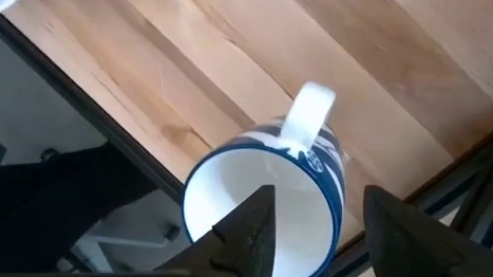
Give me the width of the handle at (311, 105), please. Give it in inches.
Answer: around 0.7 inches
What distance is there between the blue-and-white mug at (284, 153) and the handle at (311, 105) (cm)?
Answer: around 2.7 centimeters
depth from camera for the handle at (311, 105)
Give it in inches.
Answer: around 6.4 inches
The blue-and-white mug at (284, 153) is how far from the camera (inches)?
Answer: around 6.3 inches
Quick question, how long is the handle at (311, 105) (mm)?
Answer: around 31 millimeters
